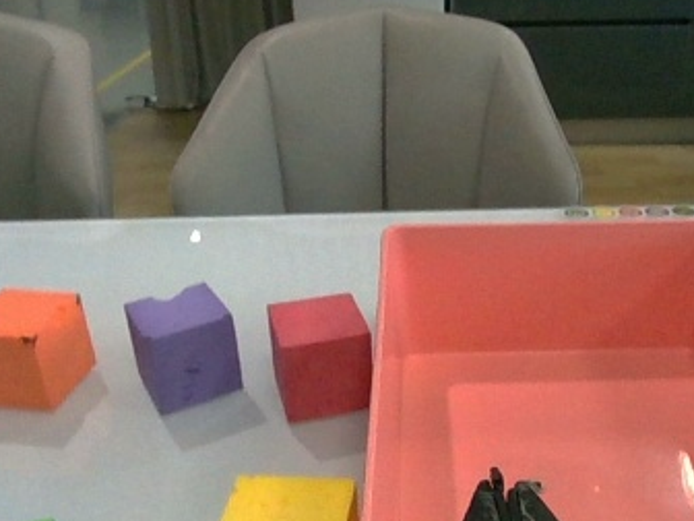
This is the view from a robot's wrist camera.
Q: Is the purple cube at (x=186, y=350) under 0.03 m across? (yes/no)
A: no
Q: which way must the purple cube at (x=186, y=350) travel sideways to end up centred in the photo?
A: right
